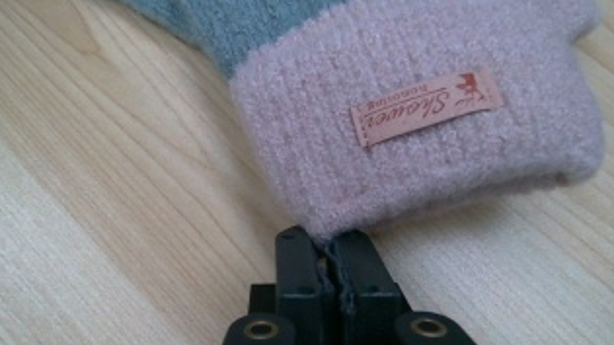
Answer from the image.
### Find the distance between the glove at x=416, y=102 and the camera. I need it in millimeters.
97 millimeters

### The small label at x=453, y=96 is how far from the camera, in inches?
3.8 inches

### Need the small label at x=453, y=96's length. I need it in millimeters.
32 millimeters

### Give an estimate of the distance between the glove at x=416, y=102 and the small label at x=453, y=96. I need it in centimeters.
0.8 centimeters

